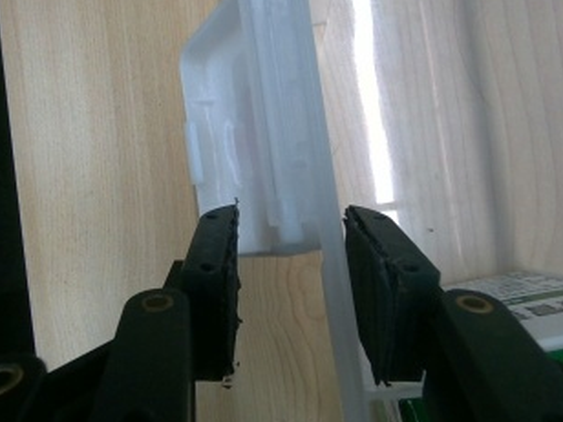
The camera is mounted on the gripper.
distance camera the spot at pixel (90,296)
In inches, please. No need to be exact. 7 inches
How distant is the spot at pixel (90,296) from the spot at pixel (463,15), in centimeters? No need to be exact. 21 centimeters
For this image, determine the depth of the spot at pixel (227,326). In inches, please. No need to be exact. 3 inches
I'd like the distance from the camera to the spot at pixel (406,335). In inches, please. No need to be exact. 3 inches
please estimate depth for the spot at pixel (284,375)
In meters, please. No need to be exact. 0.17 meters
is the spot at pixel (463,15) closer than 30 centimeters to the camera Yes
